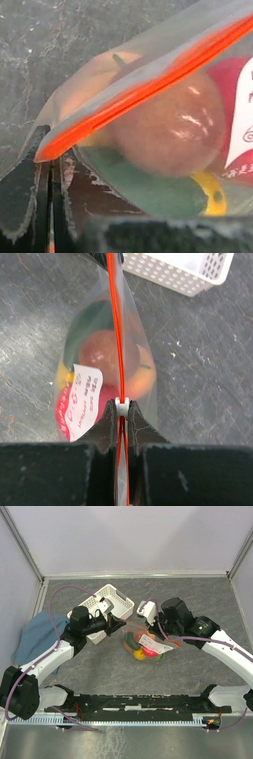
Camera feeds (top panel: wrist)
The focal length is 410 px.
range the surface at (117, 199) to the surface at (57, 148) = 4 centimeters.
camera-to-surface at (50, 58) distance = 39 centimeters.
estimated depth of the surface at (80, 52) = 40 centimeters.
